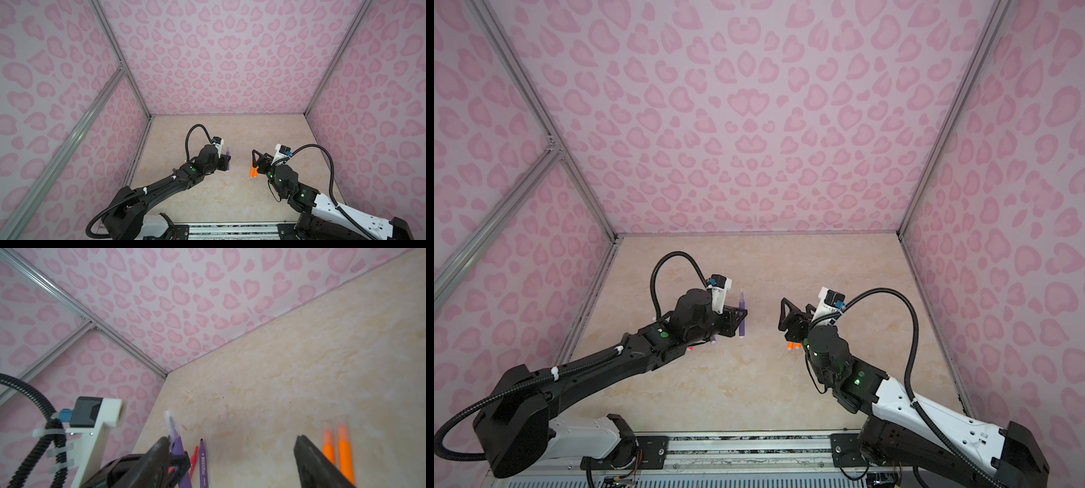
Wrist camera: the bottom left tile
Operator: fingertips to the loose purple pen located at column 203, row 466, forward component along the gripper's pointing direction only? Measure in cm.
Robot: 16.3 centimetres
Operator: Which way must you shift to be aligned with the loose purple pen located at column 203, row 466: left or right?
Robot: left
